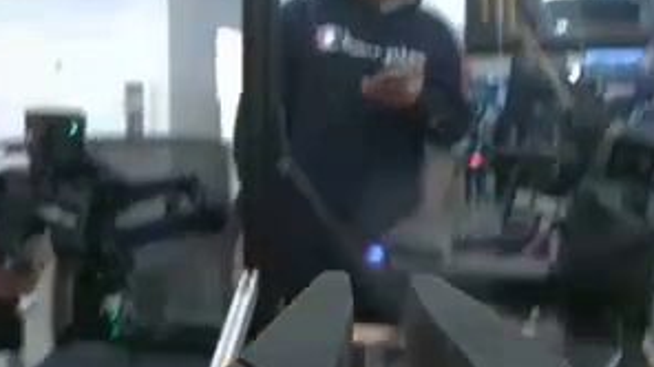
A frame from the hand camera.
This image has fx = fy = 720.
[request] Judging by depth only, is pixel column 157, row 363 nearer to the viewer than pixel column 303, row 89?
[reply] Yes.
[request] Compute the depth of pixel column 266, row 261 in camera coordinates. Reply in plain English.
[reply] The depth is 0.83 meters.
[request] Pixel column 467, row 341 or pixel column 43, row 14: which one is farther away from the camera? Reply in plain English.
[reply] Farther: pixel column 43, row 14
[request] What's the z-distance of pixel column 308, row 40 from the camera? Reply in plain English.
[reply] The camera is 1.20 meters from pixel column 308, row 40.
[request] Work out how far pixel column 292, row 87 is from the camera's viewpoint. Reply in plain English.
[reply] It's 1.21 meters away.
